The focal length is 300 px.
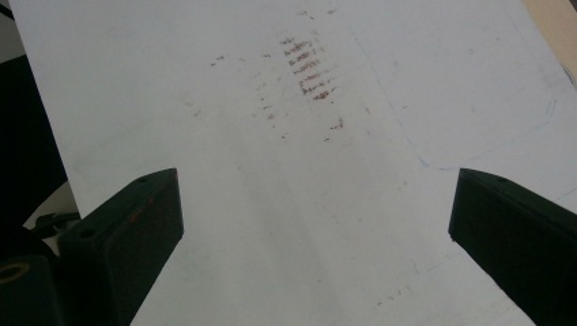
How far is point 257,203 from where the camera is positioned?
0.27 meters

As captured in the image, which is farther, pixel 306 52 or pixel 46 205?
pixel 46 205

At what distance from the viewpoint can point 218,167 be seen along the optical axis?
269mm

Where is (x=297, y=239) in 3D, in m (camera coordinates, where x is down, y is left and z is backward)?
(0.069, -0.008, -0.264)

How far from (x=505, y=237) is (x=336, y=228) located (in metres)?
0.20

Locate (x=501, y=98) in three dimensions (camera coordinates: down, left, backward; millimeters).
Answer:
(-68, -227, -312)

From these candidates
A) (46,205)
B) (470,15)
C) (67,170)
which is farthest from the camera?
(46,205)

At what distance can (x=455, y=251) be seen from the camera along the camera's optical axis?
27.6 cm

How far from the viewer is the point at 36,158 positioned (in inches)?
17.12

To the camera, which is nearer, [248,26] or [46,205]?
[248,26]

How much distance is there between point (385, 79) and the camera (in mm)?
302

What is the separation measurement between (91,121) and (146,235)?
0.25 metres

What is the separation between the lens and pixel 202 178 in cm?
26.6

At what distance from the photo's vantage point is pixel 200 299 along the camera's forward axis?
9.78 inches

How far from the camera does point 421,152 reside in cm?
29.1

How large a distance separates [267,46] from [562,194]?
33.5 cm

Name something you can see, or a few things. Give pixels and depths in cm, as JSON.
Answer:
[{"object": "white sheet", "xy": [306, 169], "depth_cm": 27.7}]

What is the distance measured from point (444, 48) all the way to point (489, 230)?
0.30 meters
